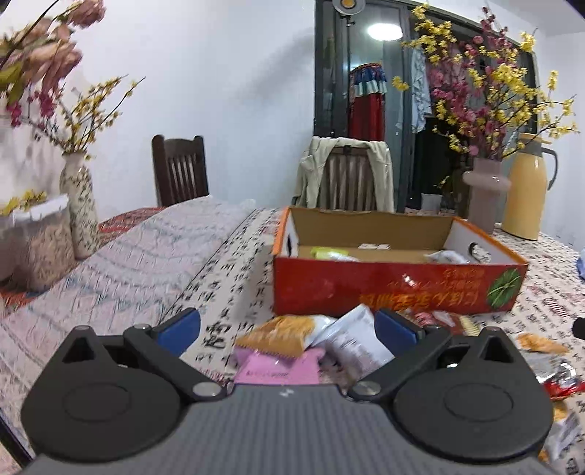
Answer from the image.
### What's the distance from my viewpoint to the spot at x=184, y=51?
0.919 metres.

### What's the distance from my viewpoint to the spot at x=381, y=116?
1.428 metres.

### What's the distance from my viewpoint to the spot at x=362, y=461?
0.036 metres.

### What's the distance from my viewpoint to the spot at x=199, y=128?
1.207 metres.

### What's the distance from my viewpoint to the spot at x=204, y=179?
1.221 metres.

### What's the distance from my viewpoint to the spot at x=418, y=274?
0.256 metres.

